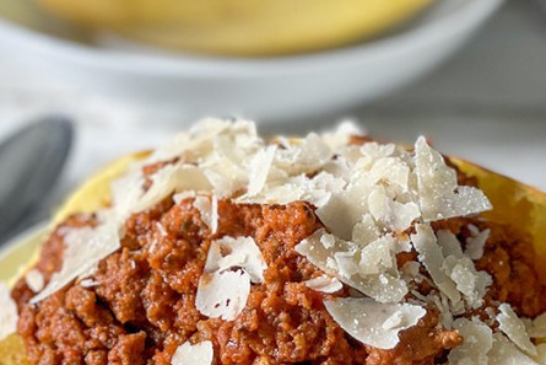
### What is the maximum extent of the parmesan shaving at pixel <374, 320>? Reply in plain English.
I make the parmesan shaving at pixel <374, 320> about 2.5 cm.

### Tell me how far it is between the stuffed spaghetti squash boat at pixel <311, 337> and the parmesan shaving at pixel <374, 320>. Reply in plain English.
1.9 cm or so.

